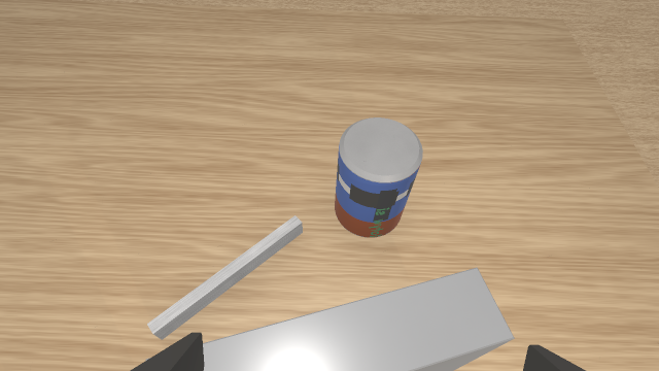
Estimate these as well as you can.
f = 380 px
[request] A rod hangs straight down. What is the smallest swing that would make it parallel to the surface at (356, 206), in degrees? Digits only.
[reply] 0
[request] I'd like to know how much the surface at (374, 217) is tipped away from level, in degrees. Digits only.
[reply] 90
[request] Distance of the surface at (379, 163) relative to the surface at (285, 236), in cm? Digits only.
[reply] 12.6
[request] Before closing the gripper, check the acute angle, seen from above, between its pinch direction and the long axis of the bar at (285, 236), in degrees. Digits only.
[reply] 44
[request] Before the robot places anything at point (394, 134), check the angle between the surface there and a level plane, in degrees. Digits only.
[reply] 0
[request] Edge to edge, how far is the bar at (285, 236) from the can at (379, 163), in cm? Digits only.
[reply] 4.0
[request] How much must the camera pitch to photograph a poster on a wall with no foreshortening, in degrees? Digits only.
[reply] 56
